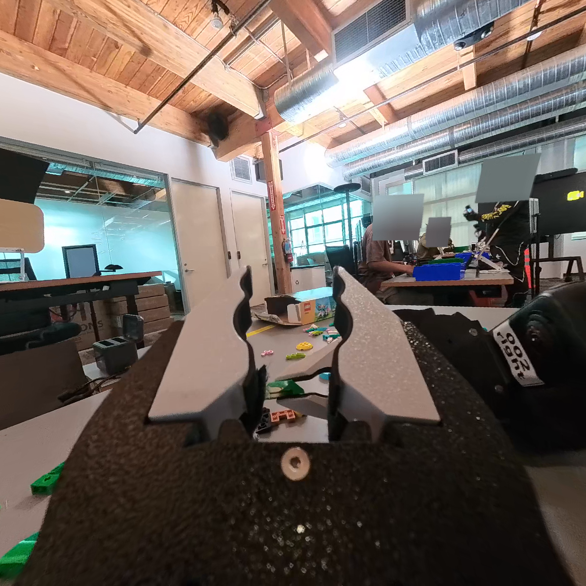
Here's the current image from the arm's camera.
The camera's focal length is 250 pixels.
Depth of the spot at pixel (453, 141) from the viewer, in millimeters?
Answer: It's 4459 mm away.
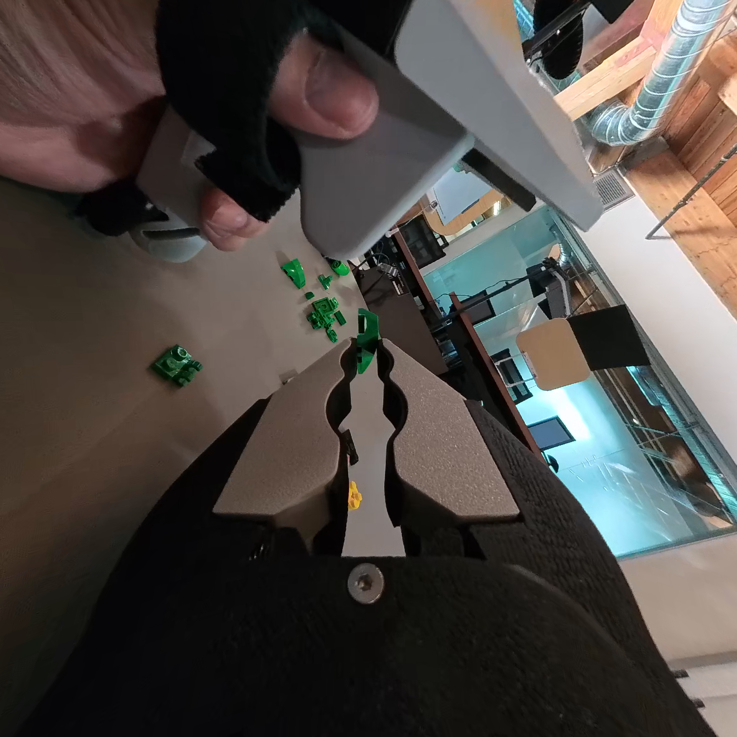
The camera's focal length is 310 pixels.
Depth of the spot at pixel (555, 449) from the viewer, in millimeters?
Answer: It's 3382 mm away.
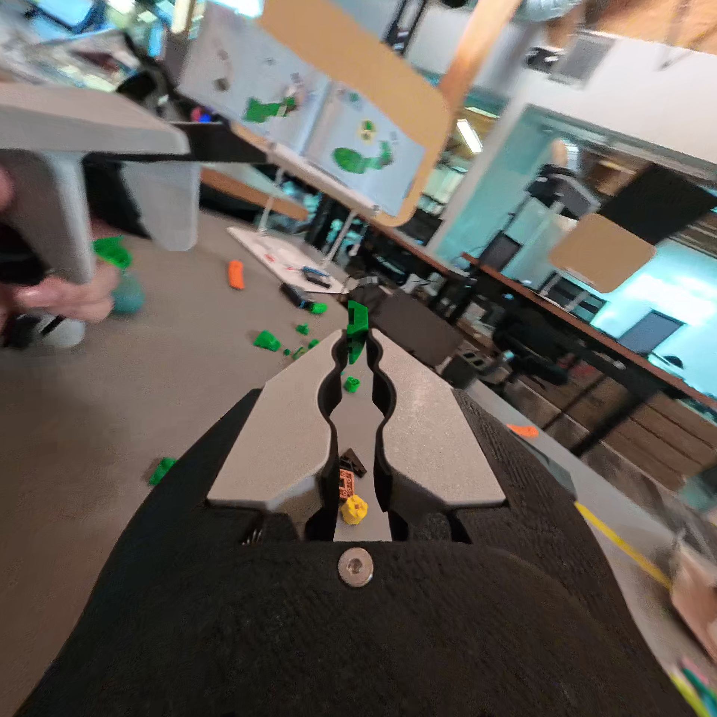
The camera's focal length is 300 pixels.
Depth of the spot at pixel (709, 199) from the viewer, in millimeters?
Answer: It's 1022 mm away.
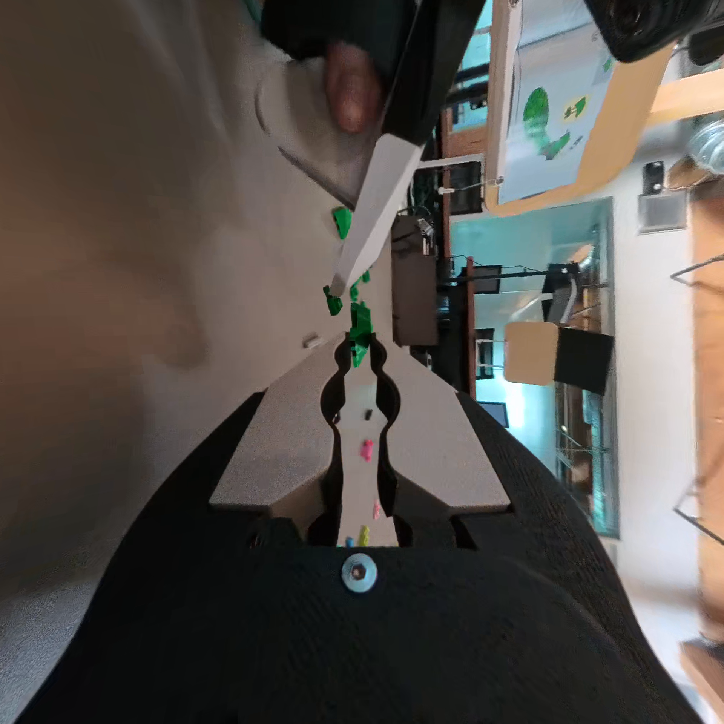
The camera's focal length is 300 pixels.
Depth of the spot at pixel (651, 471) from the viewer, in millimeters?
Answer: It's 3199 mm away.
